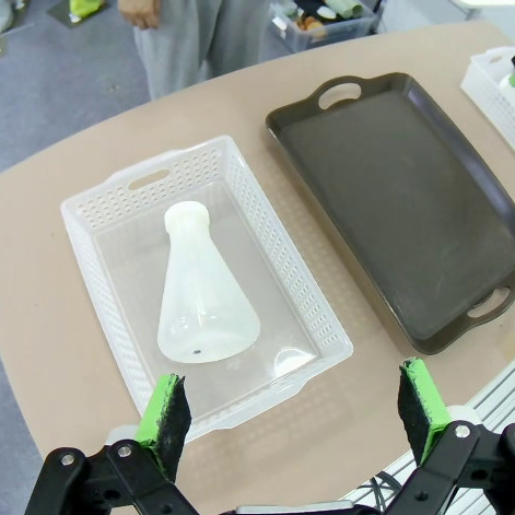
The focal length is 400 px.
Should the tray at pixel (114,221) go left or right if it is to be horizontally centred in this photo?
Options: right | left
right
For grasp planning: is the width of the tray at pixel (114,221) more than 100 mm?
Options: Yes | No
Yes
